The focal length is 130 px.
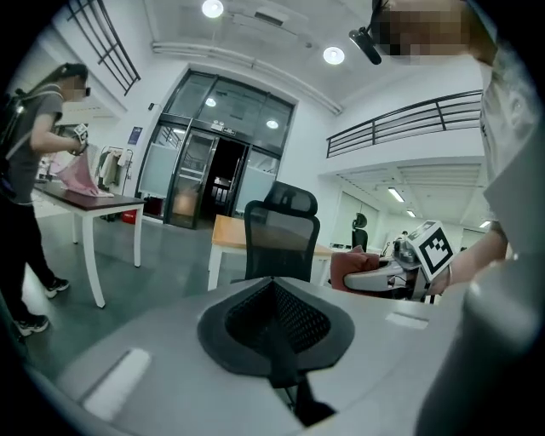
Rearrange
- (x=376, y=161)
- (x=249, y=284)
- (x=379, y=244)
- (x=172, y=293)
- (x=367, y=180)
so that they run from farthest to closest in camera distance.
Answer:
(x=379, y=244), (x=367, y=180), (x=376, y=161), (x=172, y=293), (x=249, y=284)

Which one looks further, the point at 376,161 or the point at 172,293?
the point at 376,161

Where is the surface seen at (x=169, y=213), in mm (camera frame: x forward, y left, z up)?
(2608, 2438, 72)

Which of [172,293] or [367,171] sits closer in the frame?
[172,293]

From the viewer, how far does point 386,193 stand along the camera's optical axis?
3580 mm

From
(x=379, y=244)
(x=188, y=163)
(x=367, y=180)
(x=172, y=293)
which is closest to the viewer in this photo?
(x=172, y=293)

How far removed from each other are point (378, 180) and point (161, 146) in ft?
18.82

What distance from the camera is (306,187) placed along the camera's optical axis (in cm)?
349.9

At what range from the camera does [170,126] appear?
2.25 meters

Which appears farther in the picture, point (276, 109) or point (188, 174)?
point (276, 109)

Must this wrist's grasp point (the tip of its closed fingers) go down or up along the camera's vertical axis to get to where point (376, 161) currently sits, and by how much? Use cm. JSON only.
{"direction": "up", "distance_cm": 113.8}

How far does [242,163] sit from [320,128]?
266.8cm

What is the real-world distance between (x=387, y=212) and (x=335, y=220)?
3336 millimetres

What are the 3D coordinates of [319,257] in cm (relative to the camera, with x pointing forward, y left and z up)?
(92.3, -35.9, -31.3)

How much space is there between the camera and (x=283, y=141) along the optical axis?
11.322 feet

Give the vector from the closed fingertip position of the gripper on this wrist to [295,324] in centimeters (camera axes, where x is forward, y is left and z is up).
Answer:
(-4.2, -0.7, -1.6)

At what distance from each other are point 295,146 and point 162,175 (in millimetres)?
3458

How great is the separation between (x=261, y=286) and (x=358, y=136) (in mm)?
3880

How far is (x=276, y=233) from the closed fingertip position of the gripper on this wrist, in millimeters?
608

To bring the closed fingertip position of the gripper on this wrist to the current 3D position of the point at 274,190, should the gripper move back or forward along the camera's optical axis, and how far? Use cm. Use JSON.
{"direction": "forward", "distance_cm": 56.7}

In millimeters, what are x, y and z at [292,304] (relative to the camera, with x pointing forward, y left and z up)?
(75, -13, -58)

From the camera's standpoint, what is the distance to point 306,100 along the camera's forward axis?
314.6cm

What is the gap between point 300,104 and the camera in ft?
10.18

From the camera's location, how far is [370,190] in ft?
13.02

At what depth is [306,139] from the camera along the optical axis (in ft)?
10.88

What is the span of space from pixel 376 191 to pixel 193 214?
5.63 m

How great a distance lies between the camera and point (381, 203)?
15.824 ft
